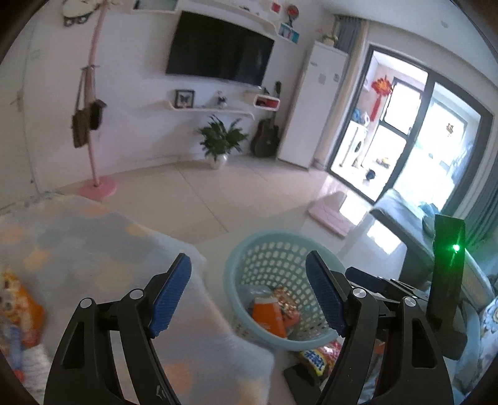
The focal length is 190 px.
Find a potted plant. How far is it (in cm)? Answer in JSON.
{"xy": [222, 139], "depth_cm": 167.7}
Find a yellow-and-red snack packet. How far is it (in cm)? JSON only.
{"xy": [321, 355], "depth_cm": 36.4}
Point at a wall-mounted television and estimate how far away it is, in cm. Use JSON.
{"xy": [219, 51], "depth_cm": 130.6}
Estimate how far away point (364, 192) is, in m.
2.48
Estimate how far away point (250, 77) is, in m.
1.68
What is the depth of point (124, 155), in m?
1.44
